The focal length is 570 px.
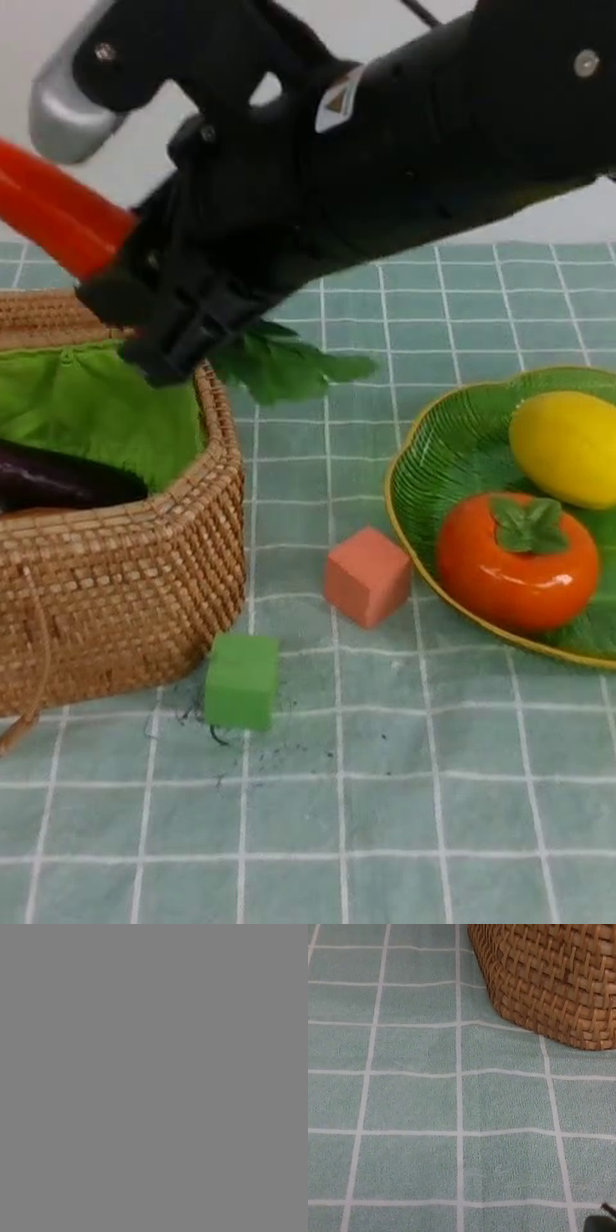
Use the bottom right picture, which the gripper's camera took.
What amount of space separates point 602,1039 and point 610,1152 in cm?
7.4

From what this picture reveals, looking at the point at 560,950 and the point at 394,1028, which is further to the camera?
the point at 394,1028

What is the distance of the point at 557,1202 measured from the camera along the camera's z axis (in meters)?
0.244

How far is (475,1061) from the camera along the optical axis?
1.019ft

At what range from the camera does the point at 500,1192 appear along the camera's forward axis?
0.246m

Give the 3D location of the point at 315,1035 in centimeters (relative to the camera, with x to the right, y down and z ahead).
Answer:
(-8.3, -2.4, 32.1)

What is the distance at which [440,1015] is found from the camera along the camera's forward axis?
34.0cm

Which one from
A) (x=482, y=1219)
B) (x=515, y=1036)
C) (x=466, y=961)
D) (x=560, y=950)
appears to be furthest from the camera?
(x=466, y=961)

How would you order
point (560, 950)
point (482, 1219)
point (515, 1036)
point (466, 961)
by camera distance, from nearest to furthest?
point (482, 1219) < point (560, 950) < point (515, 1036) < point (466, 961)

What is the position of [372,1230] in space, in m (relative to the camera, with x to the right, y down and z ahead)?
(-0.037, 0.063, 0.230)

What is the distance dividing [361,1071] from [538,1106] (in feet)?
0.310

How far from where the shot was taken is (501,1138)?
26.9 centimetres

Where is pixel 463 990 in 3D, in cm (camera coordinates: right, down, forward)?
(0.1, -5.5, 36.1)

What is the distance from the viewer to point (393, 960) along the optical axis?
0.383 m

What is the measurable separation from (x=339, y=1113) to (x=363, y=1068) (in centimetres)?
3.4

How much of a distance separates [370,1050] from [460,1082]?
5.5 cm

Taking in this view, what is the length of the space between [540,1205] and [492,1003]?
0.141 m

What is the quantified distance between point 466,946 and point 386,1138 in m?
0.183

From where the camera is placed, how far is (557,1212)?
240mm

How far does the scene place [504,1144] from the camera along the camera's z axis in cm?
26.7

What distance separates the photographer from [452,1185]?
248mm

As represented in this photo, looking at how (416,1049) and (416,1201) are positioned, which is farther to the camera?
(416,1049)
